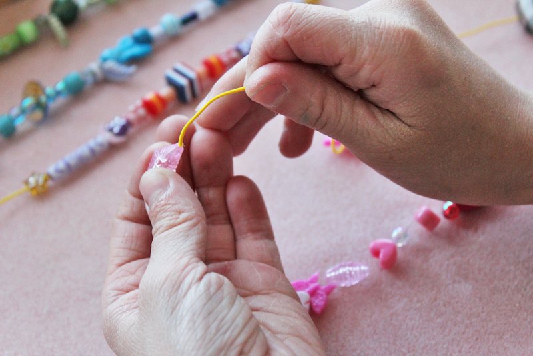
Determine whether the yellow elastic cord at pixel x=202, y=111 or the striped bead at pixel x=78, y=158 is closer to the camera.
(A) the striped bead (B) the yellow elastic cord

B

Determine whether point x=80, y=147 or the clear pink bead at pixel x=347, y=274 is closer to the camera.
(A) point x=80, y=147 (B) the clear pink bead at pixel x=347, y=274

B

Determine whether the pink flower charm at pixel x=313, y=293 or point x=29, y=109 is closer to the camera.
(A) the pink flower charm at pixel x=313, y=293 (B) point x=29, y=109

A

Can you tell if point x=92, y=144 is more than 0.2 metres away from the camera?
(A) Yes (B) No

A

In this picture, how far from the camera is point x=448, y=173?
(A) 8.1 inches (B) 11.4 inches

B

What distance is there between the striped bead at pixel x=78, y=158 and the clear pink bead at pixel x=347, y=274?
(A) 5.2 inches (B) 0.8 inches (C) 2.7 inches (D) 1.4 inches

A

